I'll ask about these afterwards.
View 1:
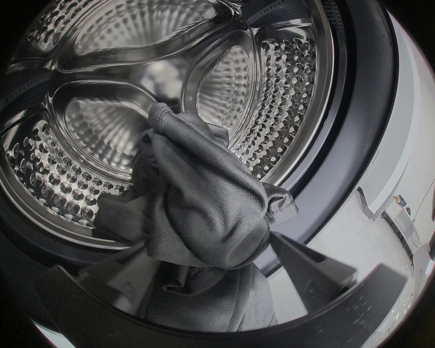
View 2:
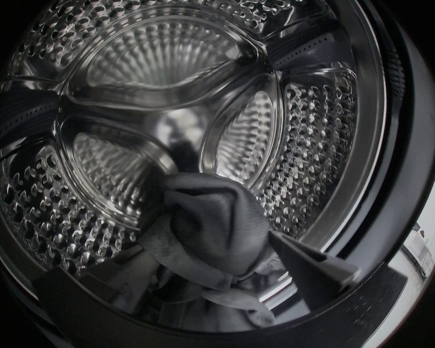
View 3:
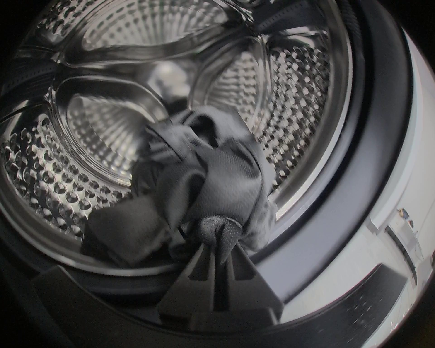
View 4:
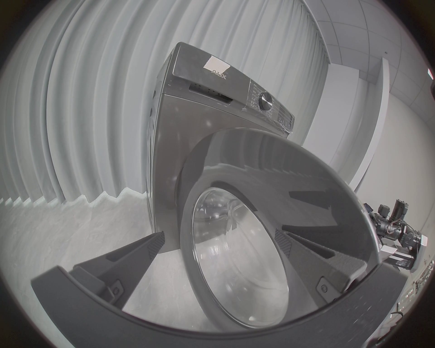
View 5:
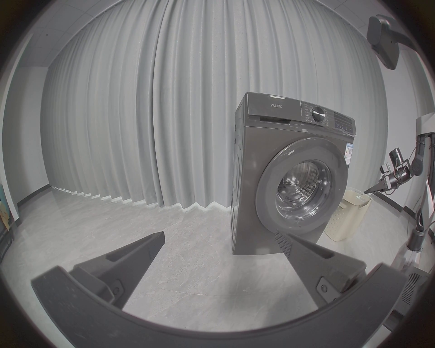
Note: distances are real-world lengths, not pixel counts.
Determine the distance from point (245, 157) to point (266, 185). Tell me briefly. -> About 0.133 m, straight-line.
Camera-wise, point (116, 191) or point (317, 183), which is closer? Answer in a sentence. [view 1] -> That would be point (317, 183).
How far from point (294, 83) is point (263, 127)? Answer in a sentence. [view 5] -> That's roughly 0.824 m.
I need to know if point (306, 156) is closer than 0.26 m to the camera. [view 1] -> Yes.
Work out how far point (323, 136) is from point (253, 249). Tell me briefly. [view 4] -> 2.505 m
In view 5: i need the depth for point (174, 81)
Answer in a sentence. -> The depth is 0.732 m.
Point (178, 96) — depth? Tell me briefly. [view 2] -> Roughly 0.154 m from the viewpoint.
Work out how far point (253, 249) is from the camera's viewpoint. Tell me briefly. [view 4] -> Close to 0.725 m.
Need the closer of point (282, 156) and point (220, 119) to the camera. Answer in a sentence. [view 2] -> Point (220, 119) is closer.
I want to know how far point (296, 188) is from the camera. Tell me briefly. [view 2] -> Looks like 0.226 m.
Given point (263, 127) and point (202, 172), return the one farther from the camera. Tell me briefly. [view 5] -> Point (202, 172), I'd say.
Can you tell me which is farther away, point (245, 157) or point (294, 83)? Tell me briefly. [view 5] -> Point (294, 83), by depth.
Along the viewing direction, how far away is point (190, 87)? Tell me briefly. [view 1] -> Depth: 0.189 m.
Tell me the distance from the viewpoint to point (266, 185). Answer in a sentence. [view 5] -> Point (266, 185) sits about 0.430 m away.
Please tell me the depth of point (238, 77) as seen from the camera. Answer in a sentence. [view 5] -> The camera is 0.758 m from point (238, 77).
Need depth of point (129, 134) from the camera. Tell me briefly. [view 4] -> Approximately 0.603 m.
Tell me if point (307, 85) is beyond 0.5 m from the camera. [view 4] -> Yes.
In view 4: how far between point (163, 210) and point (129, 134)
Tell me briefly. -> approx 0.564 m
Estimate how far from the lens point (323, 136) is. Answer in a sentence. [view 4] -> I'd say 1.791 m.
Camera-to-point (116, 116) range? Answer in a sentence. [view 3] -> That's 0.160 m.
